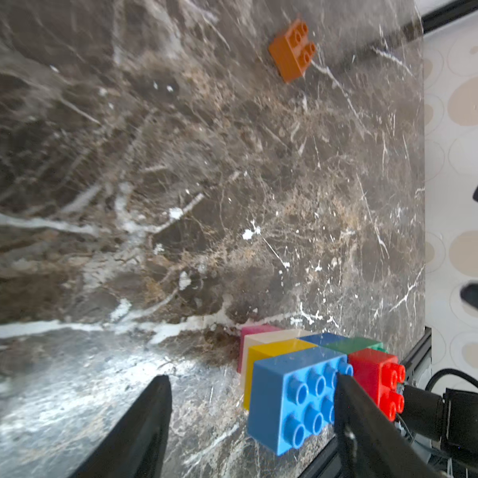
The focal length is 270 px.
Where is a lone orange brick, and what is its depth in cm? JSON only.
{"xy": [293, 50], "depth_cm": 22.3}
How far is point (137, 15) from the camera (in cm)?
14.7
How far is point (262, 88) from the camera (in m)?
0.223
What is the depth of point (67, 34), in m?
0.124
